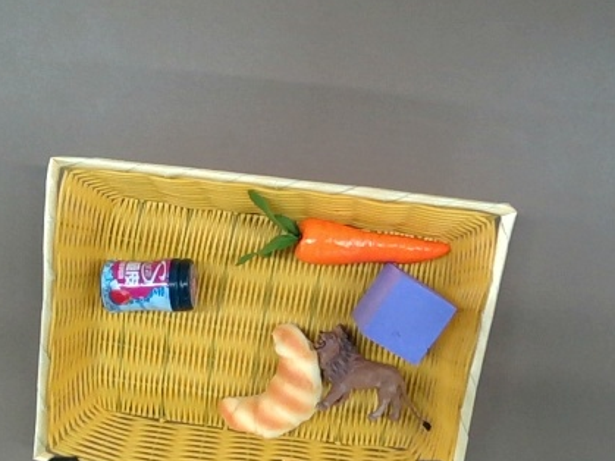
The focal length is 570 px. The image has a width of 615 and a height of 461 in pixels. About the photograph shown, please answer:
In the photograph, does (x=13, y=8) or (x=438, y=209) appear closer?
(x=438, y=209)

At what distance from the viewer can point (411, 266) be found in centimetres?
54.1

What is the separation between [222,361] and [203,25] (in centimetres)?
31.3

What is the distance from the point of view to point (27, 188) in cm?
52.9

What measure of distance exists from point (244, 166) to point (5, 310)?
0.274m

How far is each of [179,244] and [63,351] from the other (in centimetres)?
14.3

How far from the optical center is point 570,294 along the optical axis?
1.795ft

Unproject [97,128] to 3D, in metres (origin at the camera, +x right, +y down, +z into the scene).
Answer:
(-0.194, -0.094, 0.524)

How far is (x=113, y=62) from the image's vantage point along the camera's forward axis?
51.9 cm

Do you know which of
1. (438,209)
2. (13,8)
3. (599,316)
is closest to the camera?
(438,209)

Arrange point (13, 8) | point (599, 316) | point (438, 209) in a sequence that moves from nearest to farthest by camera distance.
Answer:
point (438, 209), point (13, 8), point (599, 316)

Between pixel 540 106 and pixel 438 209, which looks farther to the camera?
pixel 540 106

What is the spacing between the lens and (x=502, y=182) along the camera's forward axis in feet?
1.756

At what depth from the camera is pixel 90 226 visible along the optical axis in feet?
1.663

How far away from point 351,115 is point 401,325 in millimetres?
195

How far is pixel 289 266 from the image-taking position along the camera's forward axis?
538 mm

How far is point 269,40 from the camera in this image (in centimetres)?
51.9

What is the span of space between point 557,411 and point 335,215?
30.0 centimetres

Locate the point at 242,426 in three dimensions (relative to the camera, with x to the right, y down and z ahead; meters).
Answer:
(-0.061, 0.186, 0.526)

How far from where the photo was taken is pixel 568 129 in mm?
532

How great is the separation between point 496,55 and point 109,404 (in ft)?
1.621

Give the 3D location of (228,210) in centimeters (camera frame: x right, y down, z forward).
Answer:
(-7.4, -1.8, 52.8)
